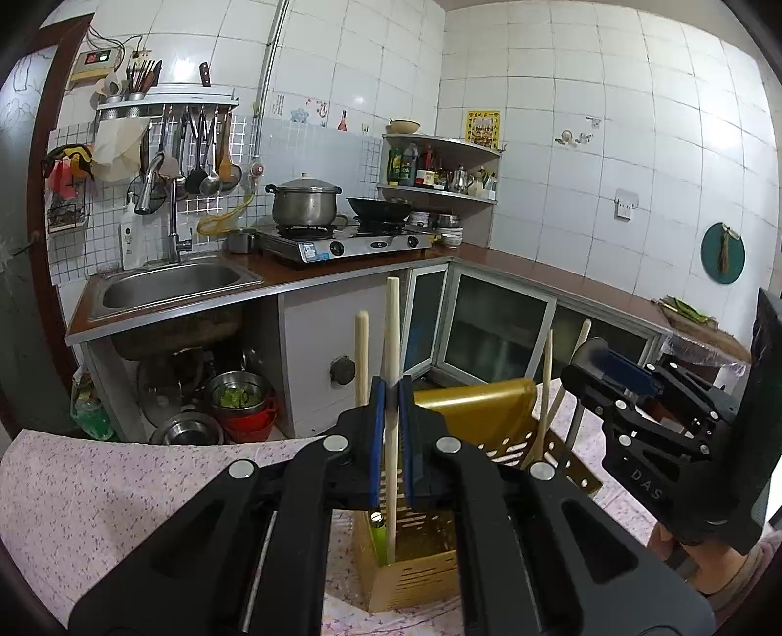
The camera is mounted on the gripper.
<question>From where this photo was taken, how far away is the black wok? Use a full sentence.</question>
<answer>Seen from the camera, the black wok lies at a depth of 127.9 centimetres.</answer>
